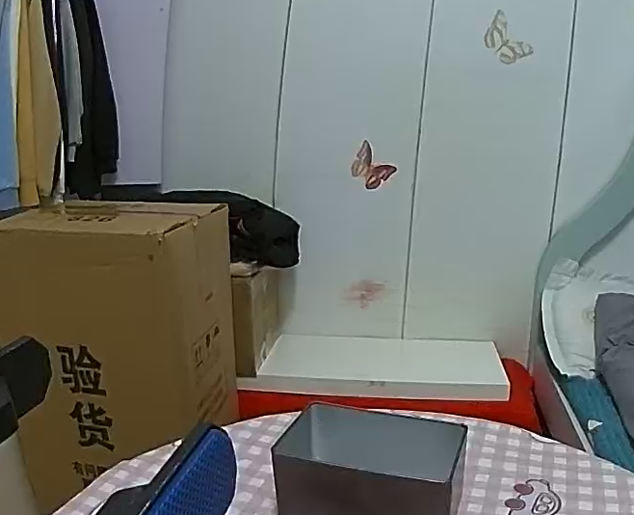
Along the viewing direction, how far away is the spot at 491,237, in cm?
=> 160.5 centimeters
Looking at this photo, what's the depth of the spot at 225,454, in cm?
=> 11.4 centimeters
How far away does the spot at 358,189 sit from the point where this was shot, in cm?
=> 163.6 centimeters
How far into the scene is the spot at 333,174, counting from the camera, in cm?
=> 163.6 centimeters
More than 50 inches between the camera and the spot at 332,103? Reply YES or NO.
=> YES
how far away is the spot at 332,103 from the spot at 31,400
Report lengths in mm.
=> 1527 millimeters
